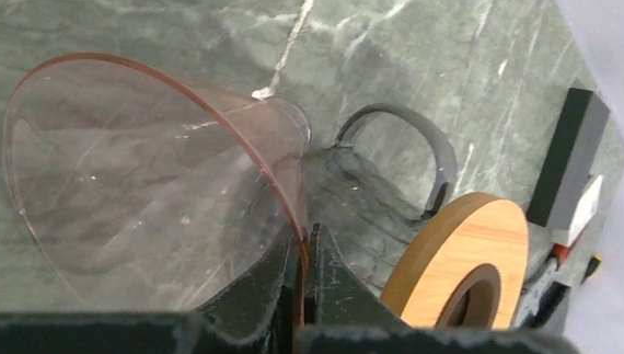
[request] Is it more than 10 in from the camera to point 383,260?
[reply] Nope.
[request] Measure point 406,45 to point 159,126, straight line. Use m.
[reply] 0.173 m.
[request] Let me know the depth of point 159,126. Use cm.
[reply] 19.4 cm.
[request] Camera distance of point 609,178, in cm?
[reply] 77.3 cm.
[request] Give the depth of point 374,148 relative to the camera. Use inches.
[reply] 12.0 in.
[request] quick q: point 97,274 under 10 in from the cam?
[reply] Yep.
